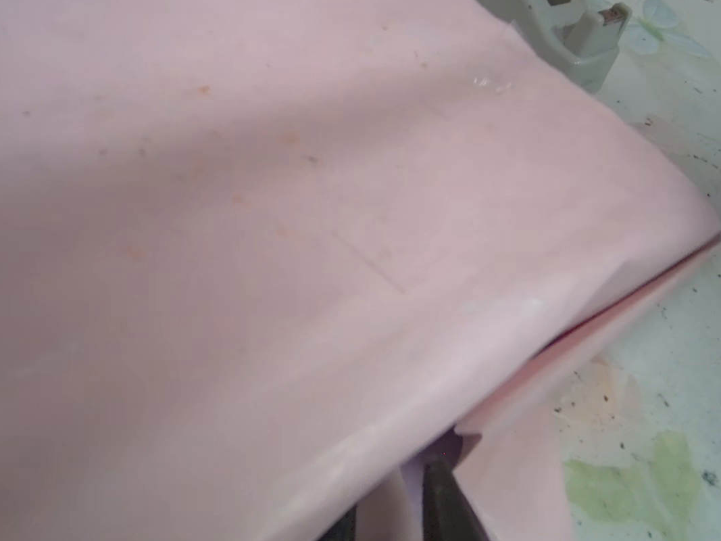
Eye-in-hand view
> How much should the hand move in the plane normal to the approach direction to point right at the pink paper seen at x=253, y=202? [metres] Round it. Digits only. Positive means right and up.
(-0.02, 0.06)
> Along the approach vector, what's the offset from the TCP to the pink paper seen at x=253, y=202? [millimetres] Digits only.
9
